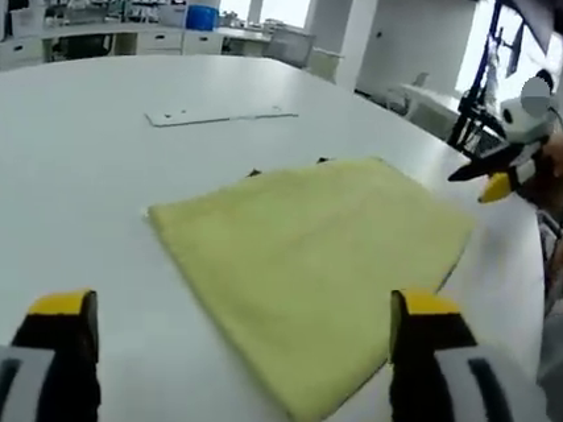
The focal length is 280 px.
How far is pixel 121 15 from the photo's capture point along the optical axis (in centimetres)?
383.4

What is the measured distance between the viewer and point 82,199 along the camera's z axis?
209 mm

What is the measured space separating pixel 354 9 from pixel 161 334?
4.657 m

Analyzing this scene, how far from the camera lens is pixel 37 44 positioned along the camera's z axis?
1.113 meters

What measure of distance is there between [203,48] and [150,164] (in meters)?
2.334

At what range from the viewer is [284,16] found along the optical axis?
491.8 centimetres

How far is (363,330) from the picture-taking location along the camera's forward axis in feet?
0.619

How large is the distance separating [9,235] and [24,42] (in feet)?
6.962

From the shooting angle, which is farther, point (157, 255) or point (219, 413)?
point (157, 255)

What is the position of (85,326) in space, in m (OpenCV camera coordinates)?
(-0.065, 0.042, 0.072)

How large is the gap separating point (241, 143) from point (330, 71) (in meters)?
3.906

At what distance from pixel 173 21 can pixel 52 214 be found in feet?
9.614

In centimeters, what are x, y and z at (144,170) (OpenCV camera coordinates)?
(-14.6, -4.1, 26.9)

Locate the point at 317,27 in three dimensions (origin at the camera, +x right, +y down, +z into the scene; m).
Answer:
(0.696, -2.987, 3.854)

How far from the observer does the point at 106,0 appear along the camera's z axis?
3.509 metres

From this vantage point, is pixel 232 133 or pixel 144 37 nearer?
pixel 232 133

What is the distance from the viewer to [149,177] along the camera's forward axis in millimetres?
263

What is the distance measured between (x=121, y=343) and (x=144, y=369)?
0.022 meters

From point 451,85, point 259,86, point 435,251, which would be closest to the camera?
point 435,251

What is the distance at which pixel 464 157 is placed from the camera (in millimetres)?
673

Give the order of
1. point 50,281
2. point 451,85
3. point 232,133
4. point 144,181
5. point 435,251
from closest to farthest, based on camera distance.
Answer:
point 50,281 → point 144,181 → point 435,251 → point 232,133 → point 451,85

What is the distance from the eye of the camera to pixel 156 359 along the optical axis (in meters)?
0.135

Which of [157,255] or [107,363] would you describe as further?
[157,255]
